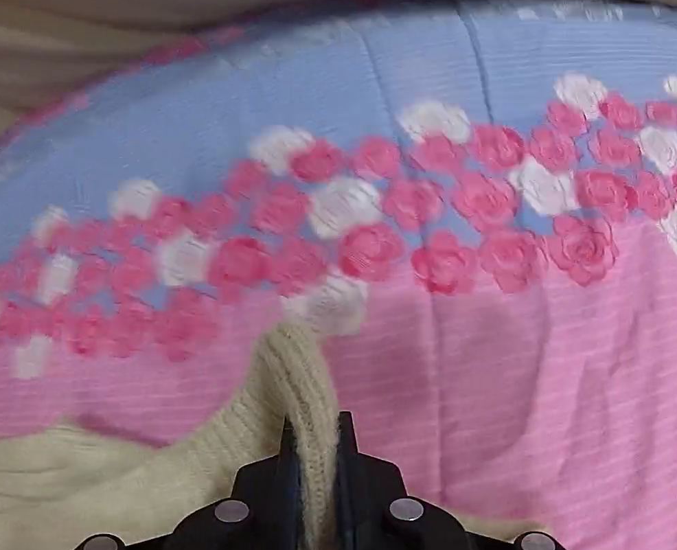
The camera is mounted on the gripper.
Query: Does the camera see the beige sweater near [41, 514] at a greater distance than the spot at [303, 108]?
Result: nope
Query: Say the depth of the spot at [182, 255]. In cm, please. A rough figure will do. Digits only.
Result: 21
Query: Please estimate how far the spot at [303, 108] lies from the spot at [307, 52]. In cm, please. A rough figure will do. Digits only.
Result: 7
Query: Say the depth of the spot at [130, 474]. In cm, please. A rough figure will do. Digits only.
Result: 15
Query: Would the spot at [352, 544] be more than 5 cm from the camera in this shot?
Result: yep
